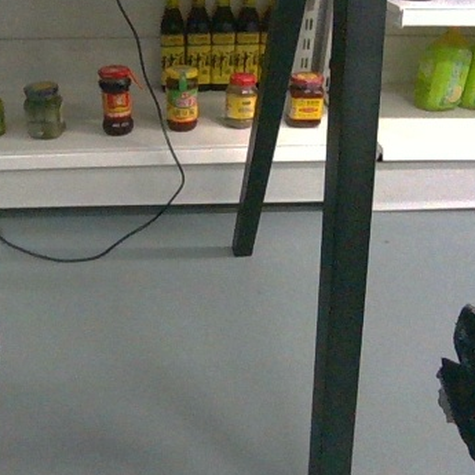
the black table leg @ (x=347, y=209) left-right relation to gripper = Right
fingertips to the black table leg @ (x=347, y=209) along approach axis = 0.36 m
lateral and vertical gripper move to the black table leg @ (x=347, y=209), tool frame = 0.15 m to the right / 0.19 m down
